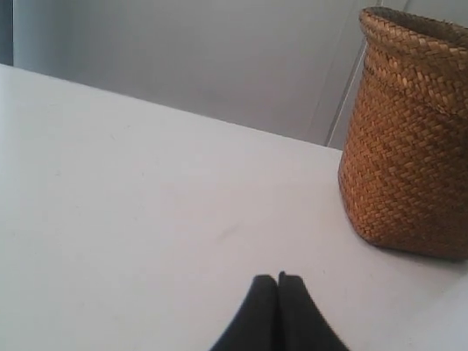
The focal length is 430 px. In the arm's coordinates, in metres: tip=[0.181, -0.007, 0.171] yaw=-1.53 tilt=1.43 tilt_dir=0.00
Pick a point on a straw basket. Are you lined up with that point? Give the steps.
Straw basket: pixel (435, 149)
Where the gripper would land if lowered vertically: below the picture
Error right in the picture ~ 0.174 m
Error up in the picture ~ 0.296 m
Picture right, in the arm's axes = (cos(yaw), sin(yaw)) = (cos(-1.53), sin(-1.53)) = (0.041, -0.999)
Picture up, in the arm's axes = (-sin(yaw), cos(yaw)) = (0.999, 0.041)
Move = error right * picture right + error up * picture up = 0.174 * (0.041, -0.999) + 0.296 * (0.999, 0.041) = (0.303, -0.162) m
New position = tip + move = (0.181, -0.007) + (0.303, -0.162) = (0.484, -0.169) m
Length of the move = sqrt(0.303**2 + (-0.162)**2) = 0.344 m
Lined up (within 0.02 m)? 0.344 >= 0.02, so no
